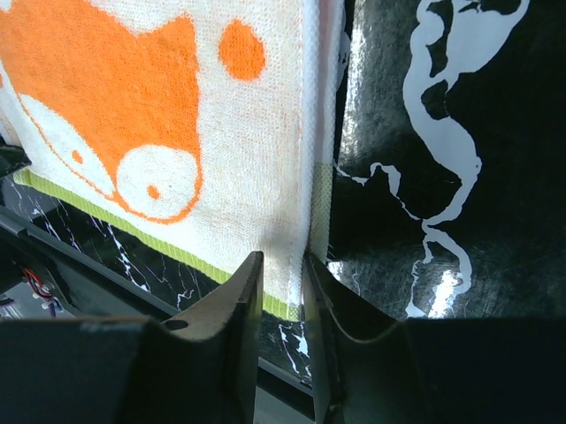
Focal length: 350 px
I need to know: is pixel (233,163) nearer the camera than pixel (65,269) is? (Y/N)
Y.
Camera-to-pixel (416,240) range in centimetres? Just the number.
12.0
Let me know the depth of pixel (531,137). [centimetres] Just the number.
8.6
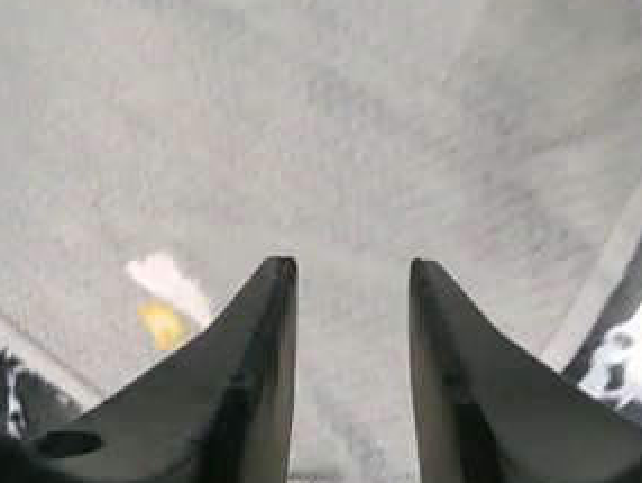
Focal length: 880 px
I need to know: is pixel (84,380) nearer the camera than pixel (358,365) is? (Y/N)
N.
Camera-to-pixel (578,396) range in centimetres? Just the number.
8.9
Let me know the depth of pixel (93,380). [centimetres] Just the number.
34.1
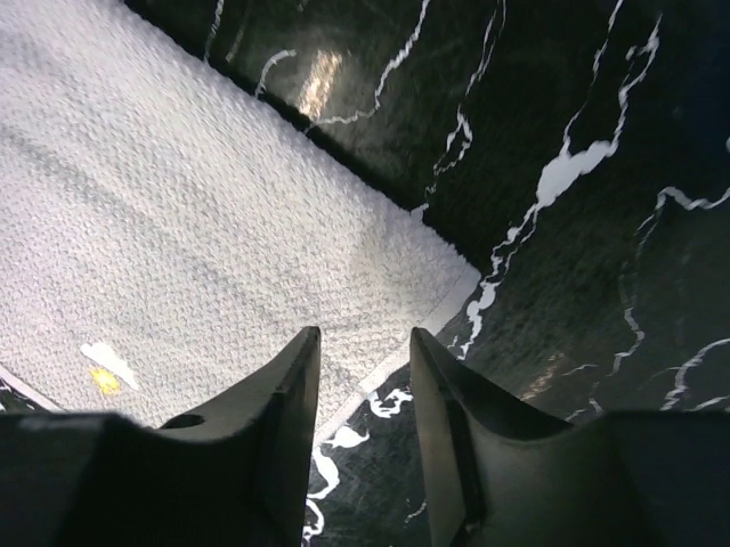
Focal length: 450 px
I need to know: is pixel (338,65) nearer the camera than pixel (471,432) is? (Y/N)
N.
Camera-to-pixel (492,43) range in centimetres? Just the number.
14.2
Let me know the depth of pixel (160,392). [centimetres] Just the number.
25.0
